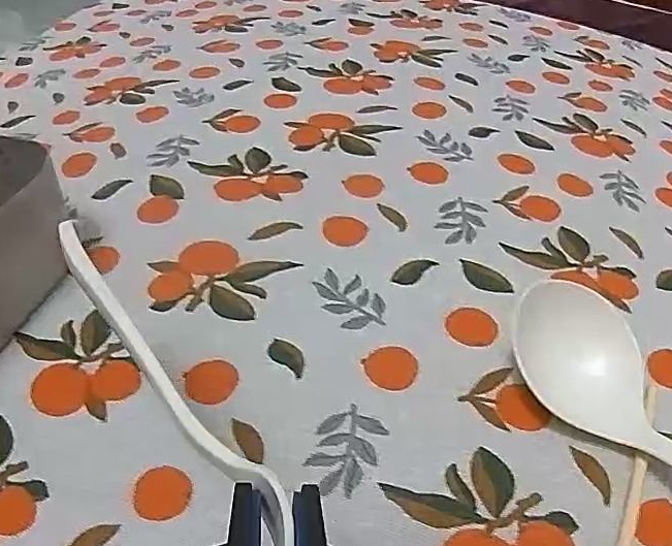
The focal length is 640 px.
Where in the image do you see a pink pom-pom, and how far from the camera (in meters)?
pink pom-pom not found
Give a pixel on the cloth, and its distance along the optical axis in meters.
[383, 119], 0.382 m
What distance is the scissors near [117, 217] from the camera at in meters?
not found
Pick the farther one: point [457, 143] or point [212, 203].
point [457, 143]
